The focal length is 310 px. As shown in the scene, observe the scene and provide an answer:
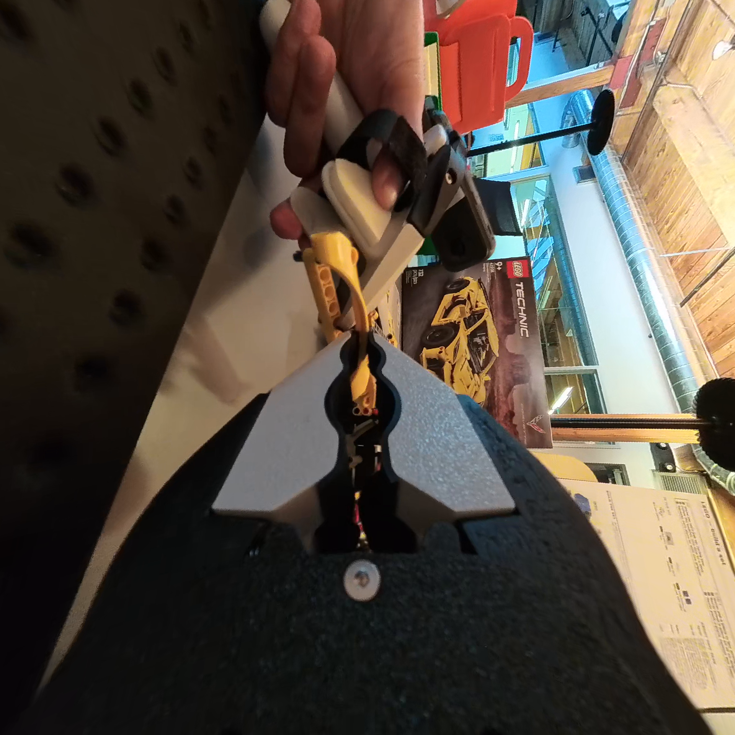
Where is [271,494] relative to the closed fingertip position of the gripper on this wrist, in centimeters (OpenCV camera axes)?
(-2.0, 4.3, -8.5)

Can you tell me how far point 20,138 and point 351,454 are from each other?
0.249 metres

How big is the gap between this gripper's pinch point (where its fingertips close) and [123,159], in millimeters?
105

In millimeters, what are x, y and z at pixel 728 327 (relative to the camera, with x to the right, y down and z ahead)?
(3759, -416, 3210)

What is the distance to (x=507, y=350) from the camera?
591 mm

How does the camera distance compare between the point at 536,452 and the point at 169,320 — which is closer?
the point at 169,320

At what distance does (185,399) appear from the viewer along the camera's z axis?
0.441 feet

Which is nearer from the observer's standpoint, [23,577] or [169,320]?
[23,577]

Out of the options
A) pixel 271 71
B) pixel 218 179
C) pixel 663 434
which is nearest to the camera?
pixel 218 179

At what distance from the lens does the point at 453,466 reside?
73mm

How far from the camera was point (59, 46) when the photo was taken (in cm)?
7.8

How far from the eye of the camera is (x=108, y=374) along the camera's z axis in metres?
0.087

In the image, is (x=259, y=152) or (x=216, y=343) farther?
(x=259, y=152)

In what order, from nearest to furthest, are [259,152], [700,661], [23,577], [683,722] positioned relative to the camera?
[683,722], [23,577], [259,152], [700,661]

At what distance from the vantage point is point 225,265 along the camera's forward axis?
6.34 inches

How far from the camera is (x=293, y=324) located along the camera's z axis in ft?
0.741

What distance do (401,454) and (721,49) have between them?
5.309 m

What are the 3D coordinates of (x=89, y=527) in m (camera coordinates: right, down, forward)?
(-0.075, 0.043, 0.083)

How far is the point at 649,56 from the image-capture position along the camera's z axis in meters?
3.854

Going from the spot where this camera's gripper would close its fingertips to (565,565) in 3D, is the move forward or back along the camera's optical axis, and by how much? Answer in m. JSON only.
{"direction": "back", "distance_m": 0.097}

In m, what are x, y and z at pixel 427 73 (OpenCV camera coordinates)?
(0.103, -0.502, 0.526)

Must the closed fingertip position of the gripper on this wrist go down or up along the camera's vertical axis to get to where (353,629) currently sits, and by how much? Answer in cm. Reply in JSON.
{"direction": "down", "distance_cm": 5.3}

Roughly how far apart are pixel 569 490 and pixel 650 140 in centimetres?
622.3

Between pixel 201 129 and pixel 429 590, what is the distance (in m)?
0.168

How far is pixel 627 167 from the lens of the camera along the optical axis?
4.871 m

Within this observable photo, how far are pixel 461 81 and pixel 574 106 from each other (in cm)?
587.7
